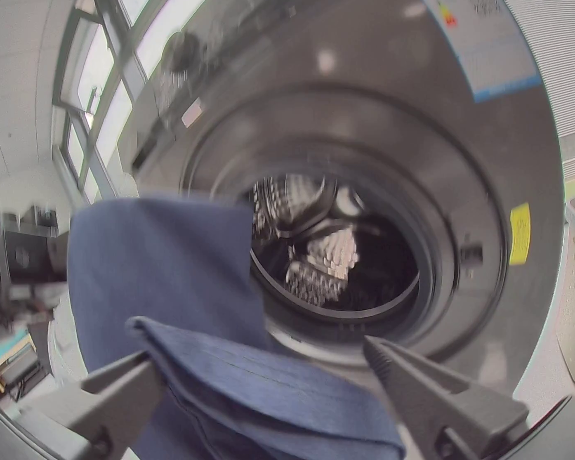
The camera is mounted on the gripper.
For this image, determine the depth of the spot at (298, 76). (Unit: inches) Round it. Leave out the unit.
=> 6
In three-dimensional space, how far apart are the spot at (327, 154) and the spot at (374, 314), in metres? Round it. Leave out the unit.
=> 0.29
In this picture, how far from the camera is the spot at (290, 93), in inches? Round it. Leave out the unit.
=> 7
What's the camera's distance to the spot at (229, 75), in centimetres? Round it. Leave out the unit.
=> 18
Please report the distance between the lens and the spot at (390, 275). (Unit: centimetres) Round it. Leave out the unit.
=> 40
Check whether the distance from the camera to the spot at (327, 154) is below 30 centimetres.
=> yep
